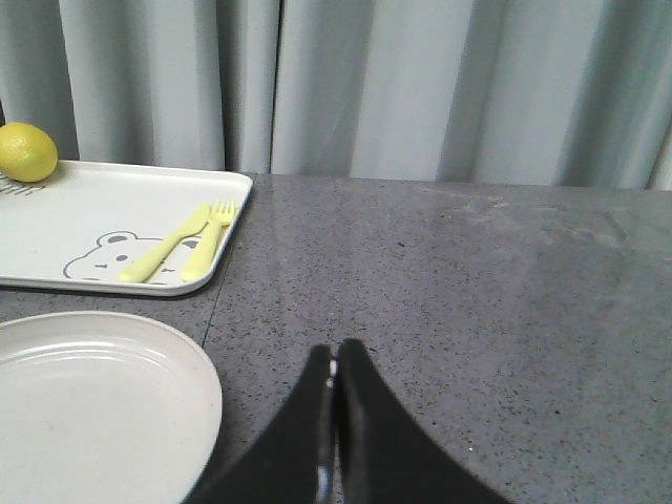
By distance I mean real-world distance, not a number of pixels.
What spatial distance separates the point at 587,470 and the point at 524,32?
53.0 centimetres

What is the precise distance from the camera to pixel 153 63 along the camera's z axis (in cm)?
64.5

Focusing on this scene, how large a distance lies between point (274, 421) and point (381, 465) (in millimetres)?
20

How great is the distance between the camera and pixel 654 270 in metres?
0.520

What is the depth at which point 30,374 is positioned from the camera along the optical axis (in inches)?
13.16

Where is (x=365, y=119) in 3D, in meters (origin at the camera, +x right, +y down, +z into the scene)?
(0.044, -0.161, 0.692)

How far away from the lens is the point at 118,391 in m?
0.328

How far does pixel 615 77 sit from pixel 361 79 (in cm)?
33.1

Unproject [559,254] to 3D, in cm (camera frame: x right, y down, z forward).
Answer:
(23.4, 1.5, 53.8)

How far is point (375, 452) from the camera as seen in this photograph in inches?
2.82

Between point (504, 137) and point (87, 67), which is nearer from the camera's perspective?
point (87, 67)

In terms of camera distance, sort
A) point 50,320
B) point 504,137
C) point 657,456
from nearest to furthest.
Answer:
point 657,456, point 50,320, point 504,137

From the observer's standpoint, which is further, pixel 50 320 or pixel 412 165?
pixel 412 165

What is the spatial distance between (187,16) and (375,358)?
0.462 meters

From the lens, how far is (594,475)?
0.297 m

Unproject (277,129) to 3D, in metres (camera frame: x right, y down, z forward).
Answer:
(-0.072, -0.144, 0.679)

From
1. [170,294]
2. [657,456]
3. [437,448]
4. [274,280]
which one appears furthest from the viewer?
[274,280]

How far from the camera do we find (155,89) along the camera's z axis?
660mm

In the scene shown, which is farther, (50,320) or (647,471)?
(50,320)

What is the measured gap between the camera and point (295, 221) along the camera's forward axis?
56.8cm

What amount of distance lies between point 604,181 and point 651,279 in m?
0.276

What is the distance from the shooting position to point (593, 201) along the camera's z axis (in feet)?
2.225

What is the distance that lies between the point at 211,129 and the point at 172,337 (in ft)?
1.294
